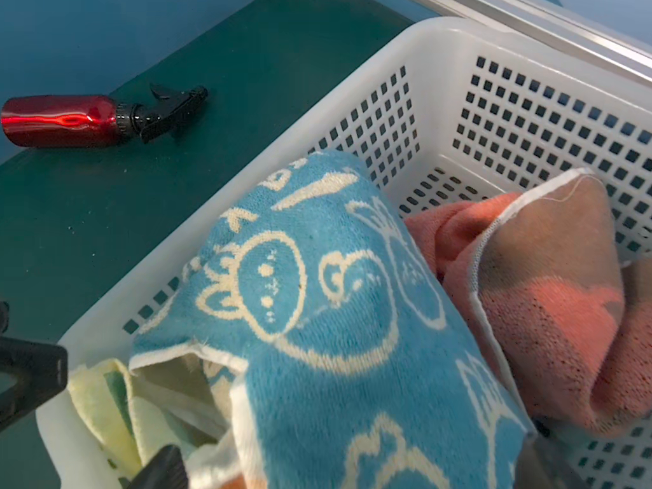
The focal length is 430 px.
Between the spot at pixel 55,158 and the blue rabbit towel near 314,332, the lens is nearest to the blue rabbit towel near 314,332.
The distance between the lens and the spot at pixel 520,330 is 22.7 centimeters.
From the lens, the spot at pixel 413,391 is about 15.1 centimeters away.
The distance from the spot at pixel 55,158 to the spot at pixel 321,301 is 41.3 centimeters.
